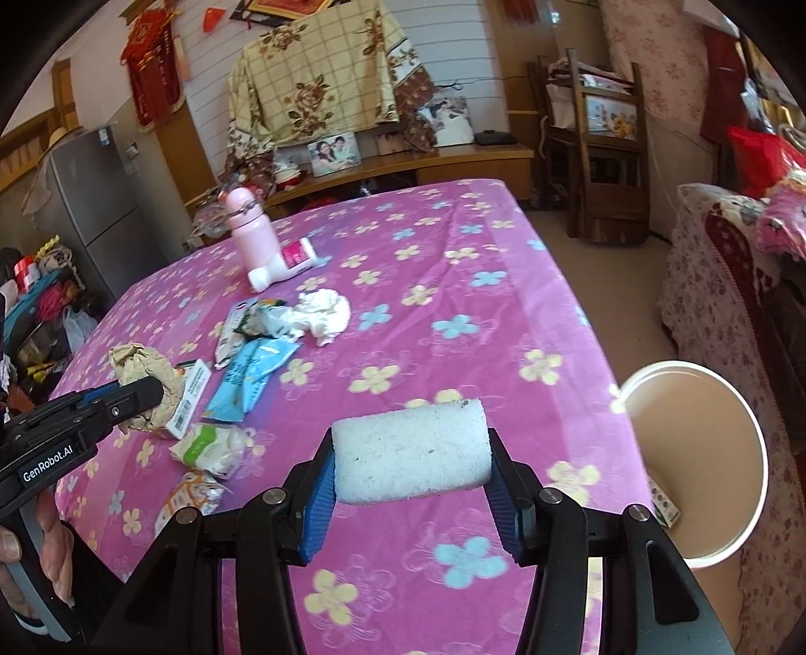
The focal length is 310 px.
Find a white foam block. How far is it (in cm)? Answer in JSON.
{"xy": [429, 449], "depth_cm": 9.8}
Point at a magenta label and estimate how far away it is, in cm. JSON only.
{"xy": [295, 255], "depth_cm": 43.5}
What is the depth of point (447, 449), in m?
0.10
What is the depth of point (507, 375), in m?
0.25
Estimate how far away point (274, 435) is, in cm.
25.5
